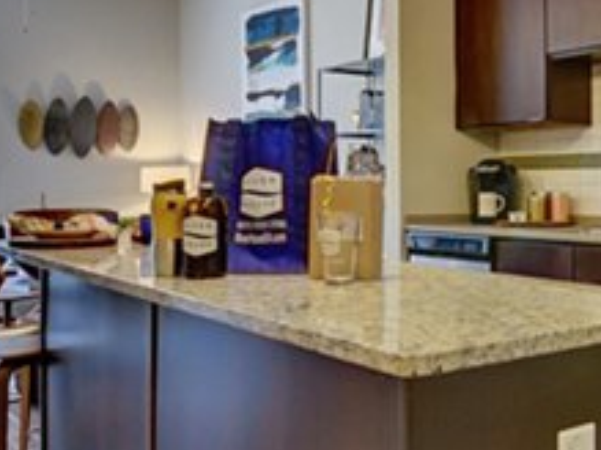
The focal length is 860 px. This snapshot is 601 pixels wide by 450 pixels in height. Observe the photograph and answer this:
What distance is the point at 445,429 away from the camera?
1.14 meters

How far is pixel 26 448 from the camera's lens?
3508mm

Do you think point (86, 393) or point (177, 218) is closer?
point (177, 218)

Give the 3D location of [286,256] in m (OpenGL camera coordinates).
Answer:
(-0.02, -0.07, -1.90)

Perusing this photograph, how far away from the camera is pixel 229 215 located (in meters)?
1.89

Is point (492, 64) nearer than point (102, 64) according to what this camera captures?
Yes

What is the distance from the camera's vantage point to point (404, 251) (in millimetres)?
4144

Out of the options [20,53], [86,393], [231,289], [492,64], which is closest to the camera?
[231,289]

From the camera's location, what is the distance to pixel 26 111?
762cm

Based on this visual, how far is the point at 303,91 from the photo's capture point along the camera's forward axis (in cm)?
635

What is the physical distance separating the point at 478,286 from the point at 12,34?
6678 millimetres

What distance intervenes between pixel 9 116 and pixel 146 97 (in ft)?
3.79

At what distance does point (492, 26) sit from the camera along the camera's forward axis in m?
4.02

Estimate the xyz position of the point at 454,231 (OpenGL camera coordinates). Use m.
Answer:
(0.70, -0.03, -3.82)

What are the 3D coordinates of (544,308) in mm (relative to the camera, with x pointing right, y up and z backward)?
(404, -140, -1377)

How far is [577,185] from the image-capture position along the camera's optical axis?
13.1ft

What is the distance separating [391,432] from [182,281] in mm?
775

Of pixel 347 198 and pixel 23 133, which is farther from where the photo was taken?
pixel 23 133

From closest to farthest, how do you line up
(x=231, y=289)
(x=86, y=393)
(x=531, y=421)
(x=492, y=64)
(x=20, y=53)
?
1. (x=531, y=421)
2. (x=231, y=289)
3. (x=86, y=393)
4. (x=492, y=64)
5. (x=20, y=53)

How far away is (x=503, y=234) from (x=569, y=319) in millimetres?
2334

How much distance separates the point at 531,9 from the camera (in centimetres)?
381

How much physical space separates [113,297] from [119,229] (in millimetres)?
1081

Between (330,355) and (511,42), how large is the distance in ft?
9.99
